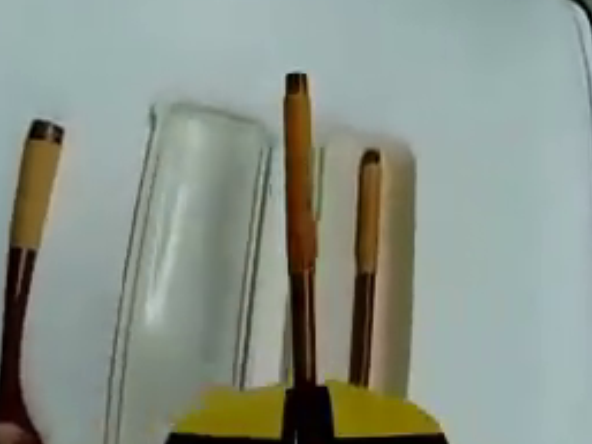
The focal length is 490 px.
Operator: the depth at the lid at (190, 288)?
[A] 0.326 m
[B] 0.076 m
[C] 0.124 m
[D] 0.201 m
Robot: D
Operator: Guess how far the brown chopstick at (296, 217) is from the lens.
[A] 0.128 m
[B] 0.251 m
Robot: A
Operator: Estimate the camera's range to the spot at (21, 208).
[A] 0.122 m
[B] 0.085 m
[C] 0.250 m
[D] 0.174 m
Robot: D
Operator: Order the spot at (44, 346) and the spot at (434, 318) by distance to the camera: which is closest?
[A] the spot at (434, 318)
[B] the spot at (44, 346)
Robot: B
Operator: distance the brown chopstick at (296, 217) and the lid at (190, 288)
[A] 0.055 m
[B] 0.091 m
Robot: B
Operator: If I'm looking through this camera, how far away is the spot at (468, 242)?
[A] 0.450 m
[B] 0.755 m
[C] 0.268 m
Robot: C
